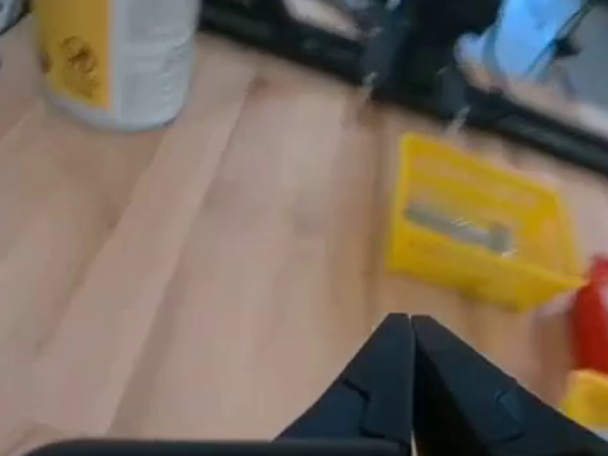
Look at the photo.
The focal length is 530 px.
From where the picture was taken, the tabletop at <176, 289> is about 13.4 inches away.
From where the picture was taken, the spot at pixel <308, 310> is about 14.0 inches away.
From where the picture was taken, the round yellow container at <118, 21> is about 14.1 inches away.
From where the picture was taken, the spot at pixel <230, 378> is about 12.2 inches away.
